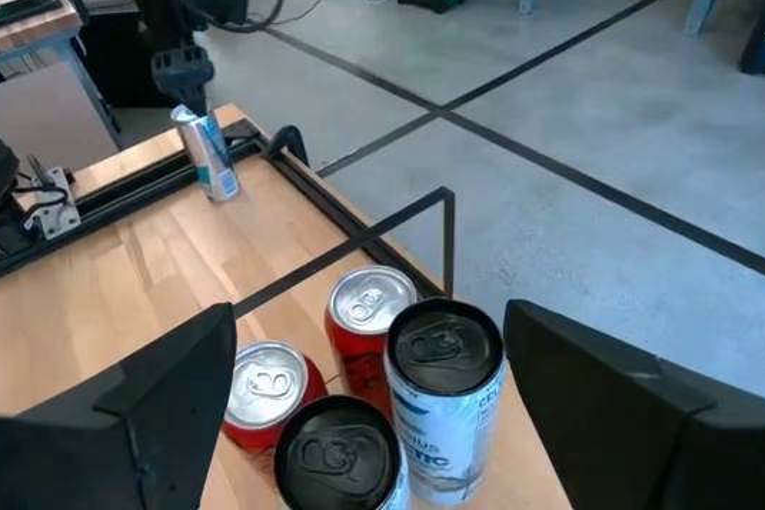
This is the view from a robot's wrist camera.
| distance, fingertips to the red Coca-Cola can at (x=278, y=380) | 166mm |
